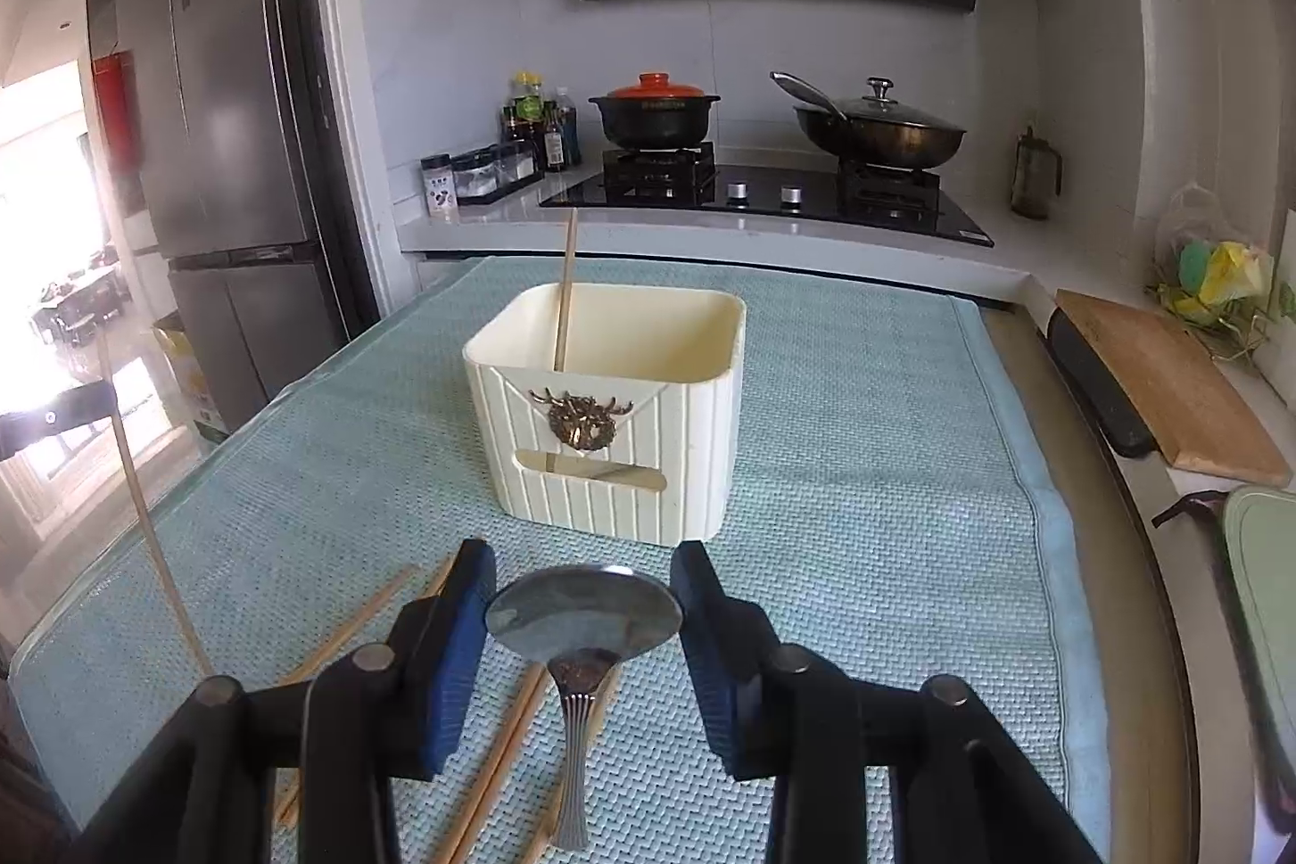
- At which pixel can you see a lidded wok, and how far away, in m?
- (879, 130), 0.68 meters
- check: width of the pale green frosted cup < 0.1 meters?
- no pale green frosted cup in this image
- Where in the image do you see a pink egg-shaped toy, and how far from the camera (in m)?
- not visible
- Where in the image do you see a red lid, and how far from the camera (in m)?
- (656, 89), 0.88 meters
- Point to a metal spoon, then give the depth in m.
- (585, 616), 0.10 meters
